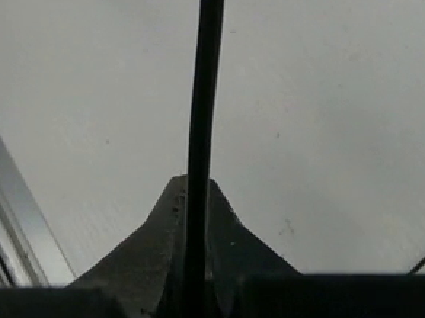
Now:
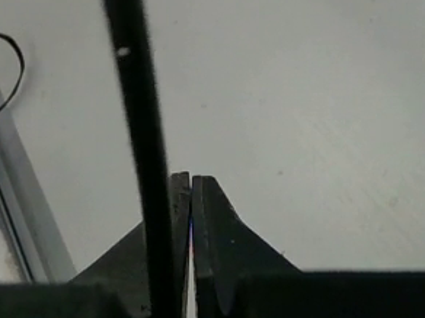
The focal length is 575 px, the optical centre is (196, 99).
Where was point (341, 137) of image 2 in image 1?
out of view
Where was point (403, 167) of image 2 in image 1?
[363, 23]
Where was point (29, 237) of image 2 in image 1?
out of view
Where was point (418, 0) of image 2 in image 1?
out of view
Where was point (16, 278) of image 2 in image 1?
out of view
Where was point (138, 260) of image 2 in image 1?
on the gripper
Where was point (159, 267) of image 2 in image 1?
on the gripper
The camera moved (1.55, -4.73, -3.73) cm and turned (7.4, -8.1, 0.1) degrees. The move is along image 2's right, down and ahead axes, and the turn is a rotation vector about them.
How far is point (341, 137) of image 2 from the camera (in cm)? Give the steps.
In image 1: out of view, so can't triangulate
Depth ~ 40.0 cm
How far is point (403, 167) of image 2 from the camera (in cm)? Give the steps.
In image 1: (363, 23)
Lens distortion: small
With the camera's turn undone = (363, 23) rotated by (-7.4, 8.1, -0.1) degrees = (454, 95)
Parallax in y = 95 - 167 = -72 px
Pixels from centre = 95 - 99 = -4 px
Depth = (focal length * move down - pixels from centre * move ahead) / parallax = (575 * (-4.73) - (-4) * (-3.73)) / (-72) = (-2719.75 - 14.92) / (-72) = -2734.67 / (-72) = 38.0 cm
